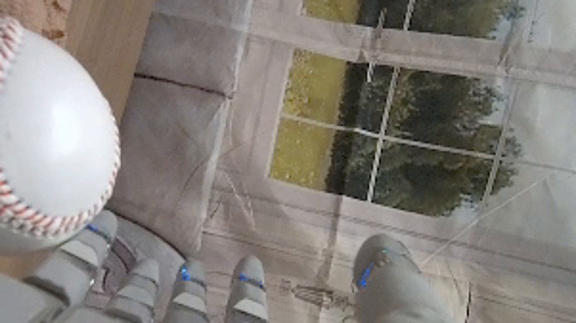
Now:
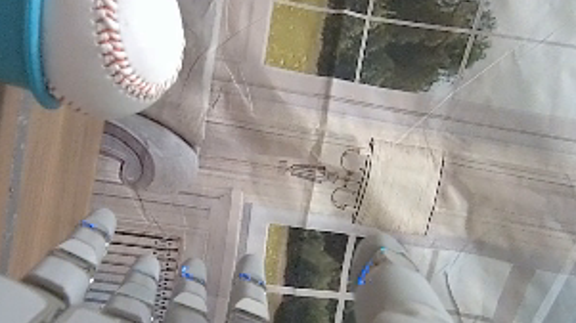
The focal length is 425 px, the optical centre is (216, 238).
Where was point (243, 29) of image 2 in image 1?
[248, 141]
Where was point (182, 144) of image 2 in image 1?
[175, 255]
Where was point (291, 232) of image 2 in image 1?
out of view
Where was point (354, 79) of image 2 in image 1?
[366, 198]
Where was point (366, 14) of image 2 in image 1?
[379, 133]
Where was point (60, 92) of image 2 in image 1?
out of view
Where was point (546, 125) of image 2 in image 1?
out of view
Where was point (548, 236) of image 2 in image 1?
out of view
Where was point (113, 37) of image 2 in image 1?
out of view
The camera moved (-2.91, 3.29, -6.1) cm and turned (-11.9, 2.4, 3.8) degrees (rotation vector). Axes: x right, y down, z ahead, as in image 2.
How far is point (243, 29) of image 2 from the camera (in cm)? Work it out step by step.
In image 1: (248, 141)
Lens distortion: small, but non-square pixels can throw off triangulation
Depth by eye ~ 54.7 cm
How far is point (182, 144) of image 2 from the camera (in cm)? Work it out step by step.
In image 1: (175, 255)
Lens distortion: small, but non-square pixels can throw off triangulation
Depth by eye ~ 57.1 cm
